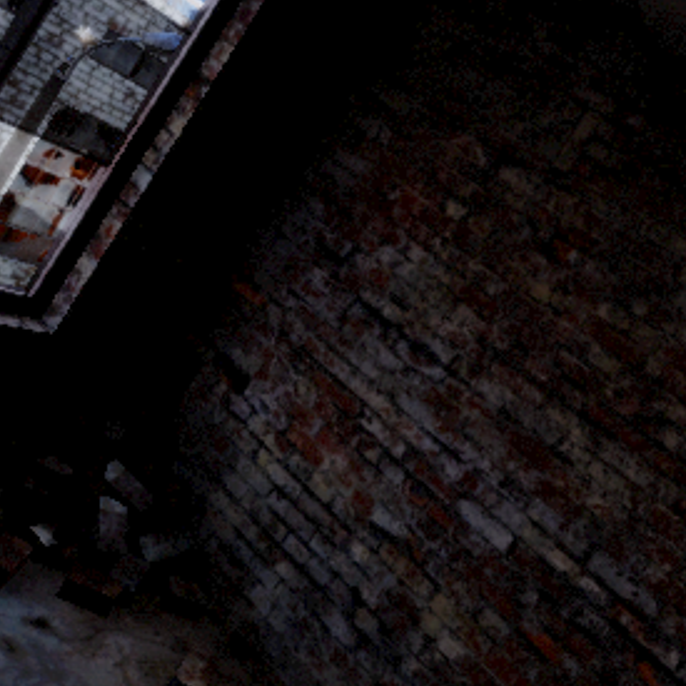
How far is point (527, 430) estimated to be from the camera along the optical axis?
3233mm

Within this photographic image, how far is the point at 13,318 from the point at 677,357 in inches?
110

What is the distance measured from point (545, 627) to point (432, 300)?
1.45m

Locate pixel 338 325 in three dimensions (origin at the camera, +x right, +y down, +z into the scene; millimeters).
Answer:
(9, -91, 3855)

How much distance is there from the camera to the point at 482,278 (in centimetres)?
346

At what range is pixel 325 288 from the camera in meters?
3.93

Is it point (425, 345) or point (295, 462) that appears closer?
point (425, 345)

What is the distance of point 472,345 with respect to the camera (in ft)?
11.3

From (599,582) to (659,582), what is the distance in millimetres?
231

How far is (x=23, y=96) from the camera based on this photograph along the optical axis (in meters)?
24.1

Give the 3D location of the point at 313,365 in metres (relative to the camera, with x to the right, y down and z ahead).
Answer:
(-0.11, 0.10, 3.90)

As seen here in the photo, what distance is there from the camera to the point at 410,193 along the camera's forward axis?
3749 mm

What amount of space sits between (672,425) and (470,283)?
1081mm

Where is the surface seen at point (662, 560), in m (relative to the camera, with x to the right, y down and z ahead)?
(1.20, 0.81, 2.85)

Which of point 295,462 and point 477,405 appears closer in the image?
point 477,405

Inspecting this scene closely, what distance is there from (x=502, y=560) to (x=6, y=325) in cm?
228

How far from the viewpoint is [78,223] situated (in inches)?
147

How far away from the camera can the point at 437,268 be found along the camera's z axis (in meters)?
3.60

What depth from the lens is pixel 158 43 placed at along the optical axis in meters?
13.4

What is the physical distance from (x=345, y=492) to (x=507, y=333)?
1034 mm
